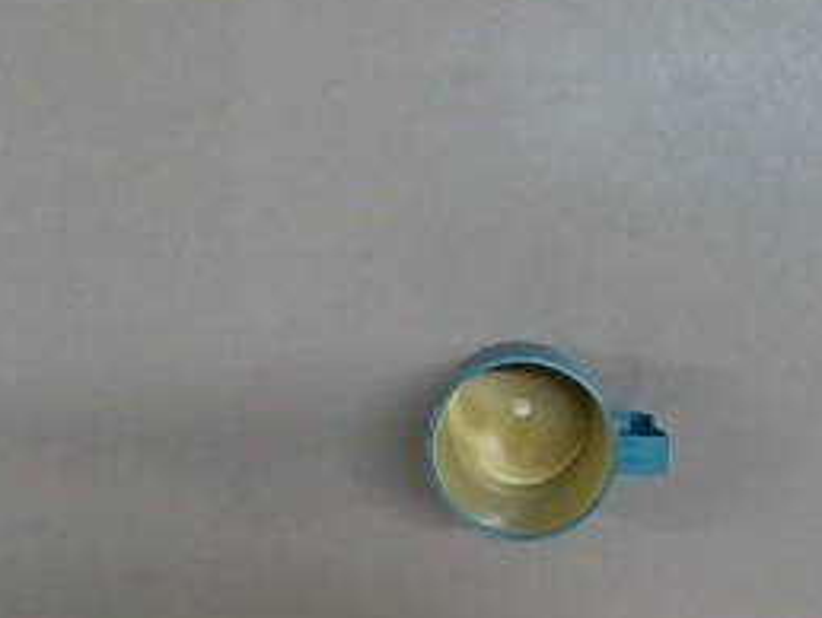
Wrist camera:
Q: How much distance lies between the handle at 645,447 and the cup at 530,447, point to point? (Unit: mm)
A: 64
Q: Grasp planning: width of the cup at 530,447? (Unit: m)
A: 0.097
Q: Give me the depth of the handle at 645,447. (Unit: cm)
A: 58.6
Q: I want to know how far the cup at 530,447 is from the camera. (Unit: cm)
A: 62.3
